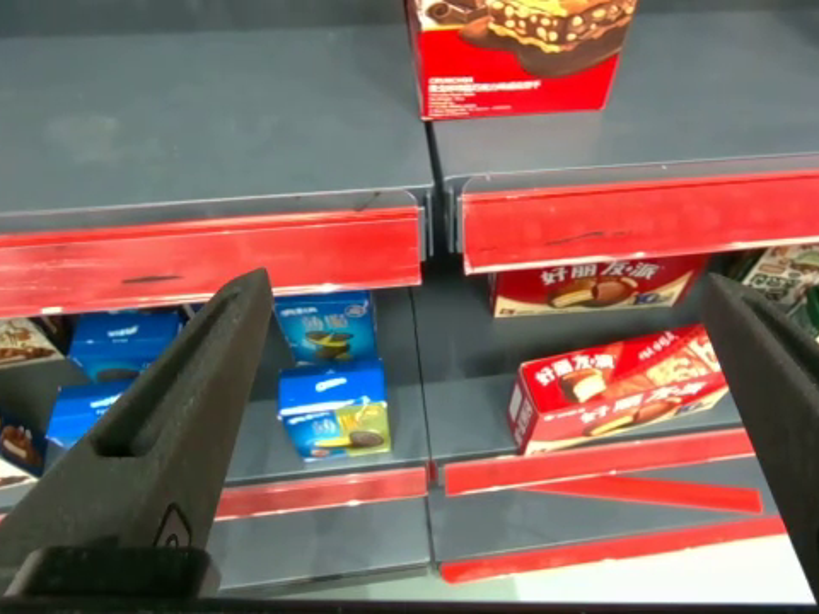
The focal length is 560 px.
Operator: Compared with 0.2 m, is the dark blue cracker box at pixel (333, 401) wider?
Robot: no
Operator: Direction check: does moving the dark blue cracker box at pixel (333, 401) to the red box at pixel (514, 57) mean going left or right in the image?
Robot: right
Operator: With respect to the camera, is the dark blue cracker box at pixel (333, 401) moved farther or closer when it's brought to the red box at pixel (514, 57)?
Robot: closer
Operator: For moving the red box at pixel (514, 57) to the dark blue cracker box at pixel (333, 401), state the direction in the image: up or down.
Robot: down
